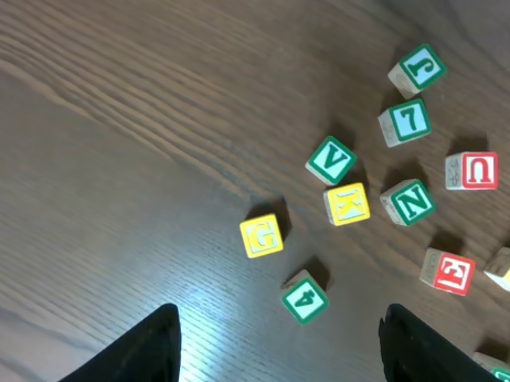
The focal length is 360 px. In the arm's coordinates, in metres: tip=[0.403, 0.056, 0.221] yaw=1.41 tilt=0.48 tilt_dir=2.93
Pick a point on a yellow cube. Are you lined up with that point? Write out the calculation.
Yellow cube: at (261, 235)
Spot straight below the gripper: (269, 245)
Error right in the picture ≈ -0.007 m
Error up in the picture ≈ 0.008 m
Picture right, in the arm's axes = (cos(yaw), sin(yaw)) = (cos(1.41), sin(1.41)) = (0.160, 0.987)
Picture up, in the arm's axes = (-sin(yaw), cos(yaw)) = (-0.987, 0.160)
Move = error right · picture right + error up · picture up = -0.007 · (0.160, 0.987) + 0.008 · (-0.987, 0.160) = (-0.009, -0.006) m
Goal = tip + move = (0.403, 0.056) + (-0.009, -0.006) = (0.394, 0.050) m
Length of the move = √((-0.009)² + (-0.006)²) = 0.011 m
Lined up (within 0.02 m)? 0.011 < 0.02, so yes
